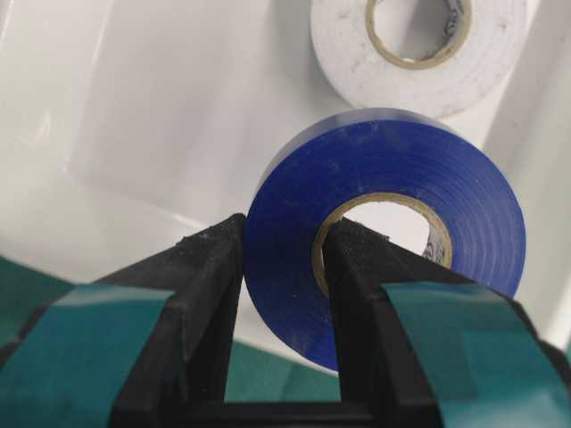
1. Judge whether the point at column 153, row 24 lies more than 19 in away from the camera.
no
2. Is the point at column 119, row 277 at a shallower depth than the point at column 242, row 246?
yes
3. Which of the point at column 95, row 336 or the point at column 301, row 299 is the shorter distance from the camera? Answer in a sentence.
Of the point at column 95, row 336 and the point at column 301, row 299, the lower depth value goes to the point at column 95, row 336.
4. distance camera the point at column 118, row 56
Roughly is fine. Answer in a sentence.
In camera coordinates, the point at column 118, row 56 has a depth of 9 in.
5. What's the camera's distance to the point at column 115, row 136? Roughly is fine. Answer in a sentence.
Looking through the camera, the point at column 115, row 136 is about 9 in away.
